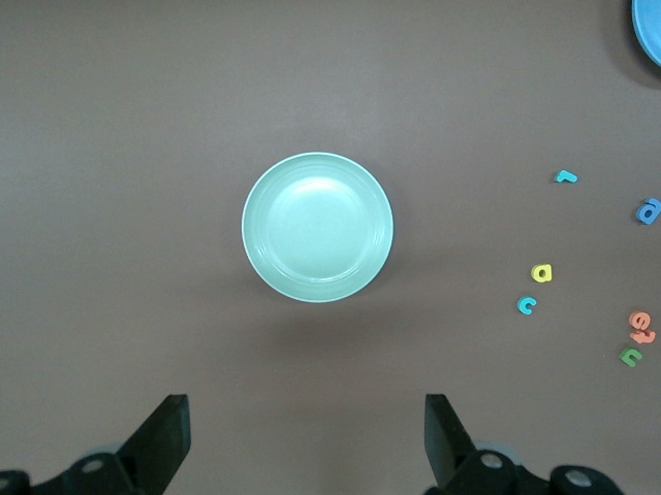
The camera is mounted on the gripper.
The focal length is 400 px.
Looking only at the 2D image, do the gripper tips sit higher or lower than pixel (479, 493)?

In the 2D image, the gripper tips appear higher than pixel (479, 493).

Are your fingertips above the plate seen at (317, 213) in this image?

No.

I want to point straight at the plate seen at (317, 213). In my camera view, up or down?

In image space, the end effector points at the plate seen at (317, 213) after moving up.

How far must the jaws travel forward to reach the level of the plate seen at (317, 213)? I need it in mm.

Along the gripper's pointing direction, the plate seen at (317, 213) lies ahead of the fingertips by 383 mm.

